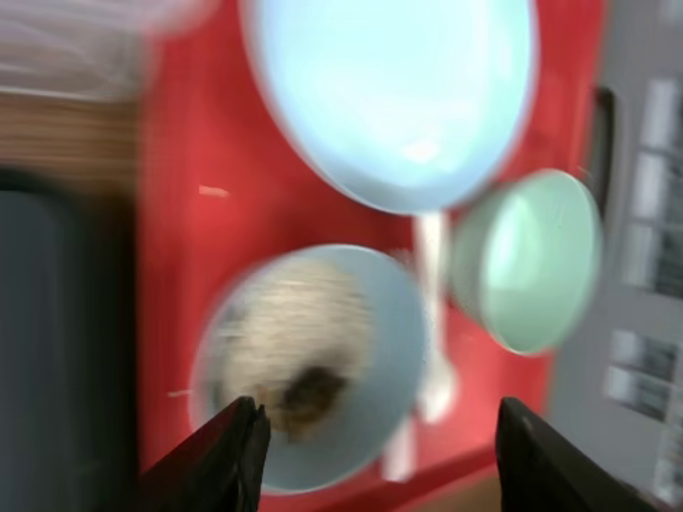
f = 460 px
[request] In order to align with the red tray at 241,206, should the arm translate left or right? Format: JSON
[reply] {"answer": "left"}
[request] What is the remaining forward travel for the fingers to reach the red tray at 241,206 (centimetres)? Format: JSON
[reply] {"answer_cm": 14}
